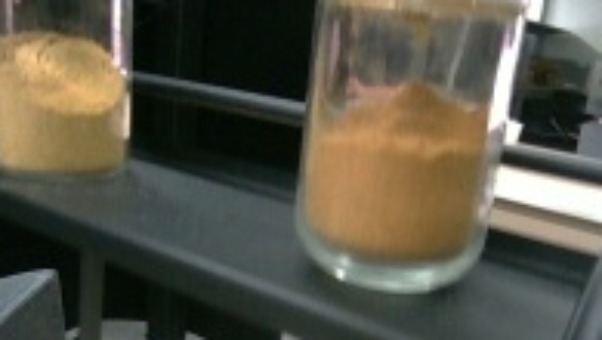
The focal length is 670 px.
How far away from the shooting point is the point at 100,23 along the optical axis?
271mm

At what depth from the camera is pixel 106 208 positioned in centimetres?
24.4

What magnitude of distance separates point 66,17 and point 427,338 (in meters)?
0.19

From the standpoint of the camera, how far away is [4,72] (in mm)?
275

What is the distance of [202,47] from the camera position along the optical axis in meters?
1.55

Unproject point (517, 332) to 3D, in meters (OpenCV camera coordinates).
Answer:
(0.057, 0.043, 0.173)

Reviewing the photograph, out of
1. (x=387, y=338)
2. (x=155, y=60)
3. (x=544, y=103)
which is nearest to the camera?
(x=387, y=338)

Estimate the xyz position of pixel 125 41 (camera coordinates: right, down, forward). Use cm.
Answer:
(-7.2, -5.2, 28.6)

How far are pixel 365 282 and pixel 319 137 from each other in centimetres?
4.4

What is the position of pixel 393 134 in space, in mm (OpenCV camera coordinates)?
(24, -9, 176)

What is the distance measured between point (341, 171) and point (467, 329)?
5.4 cm

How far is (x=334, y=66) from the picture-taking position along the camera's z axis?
18.3 centimetres

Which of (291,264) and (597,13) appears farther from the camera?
(597,13)

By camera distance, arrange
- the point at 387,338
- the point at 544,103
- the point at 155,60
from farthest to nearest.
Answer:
the point at 544,103
the point at 155,60
the point at 387,338

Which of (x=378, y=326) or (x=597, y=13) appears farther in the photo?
(x=597, y=13)

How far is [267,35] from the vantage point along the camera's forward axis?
64.53 inches

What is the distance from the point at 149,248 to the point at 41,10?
4.34 inches

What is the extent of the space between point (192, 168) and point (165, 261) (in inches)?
4.61

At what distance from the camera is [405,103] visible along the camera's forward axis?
174 mm

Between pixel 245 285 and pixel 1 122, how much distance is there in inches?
5.85

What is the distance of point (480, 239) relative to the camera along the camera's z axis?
195 mm

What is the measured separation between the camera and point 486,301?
195 mm

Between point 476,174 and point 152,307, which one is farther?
point 152,307
